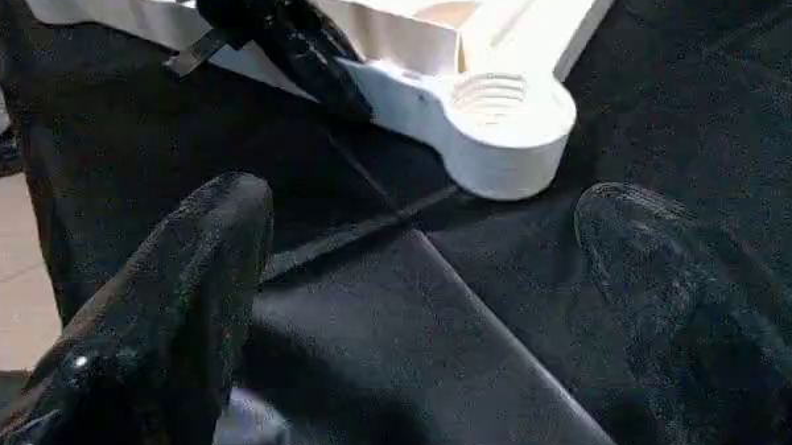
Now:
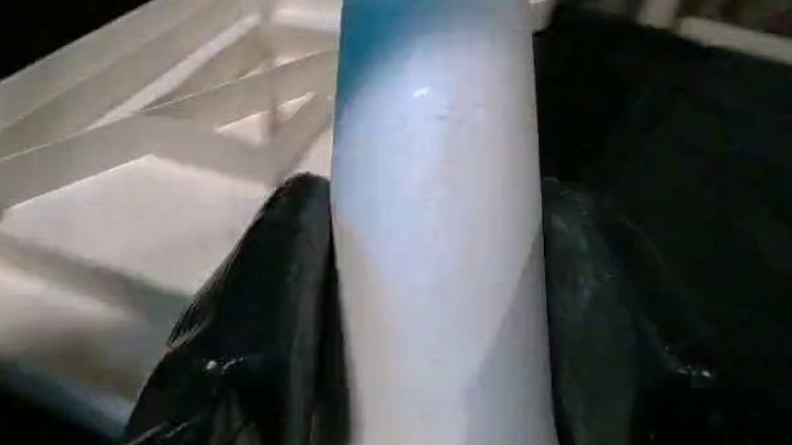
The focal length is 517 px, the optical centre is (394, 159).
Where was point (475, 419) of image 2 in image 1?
out of view
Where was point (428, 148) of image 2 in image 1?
out of view
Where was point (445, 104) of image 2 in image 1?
out of view
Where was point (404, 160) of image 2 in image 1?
out of view
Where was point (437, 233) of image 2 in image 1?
out of view
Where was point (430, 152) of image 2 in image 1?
out of view
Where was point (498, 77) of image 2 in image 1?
out of view
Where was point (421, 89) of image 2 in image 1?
out of view
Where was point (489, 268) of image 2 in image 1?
out of view
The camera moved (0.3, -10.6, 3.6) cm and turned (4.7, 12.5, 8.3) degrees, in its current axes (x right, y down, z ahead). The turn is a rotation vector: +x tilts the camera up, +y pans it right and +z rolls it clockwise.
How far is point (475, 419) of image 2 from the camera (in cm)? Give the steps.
Match in image 1: out of view, so can't triangulate
Estimated depth ~ 8.0 cm
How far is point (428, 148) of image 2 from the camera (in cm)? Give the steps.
Match in image 1: out of view, so can't triangulate
Estimated depth ~ 8.9 cm
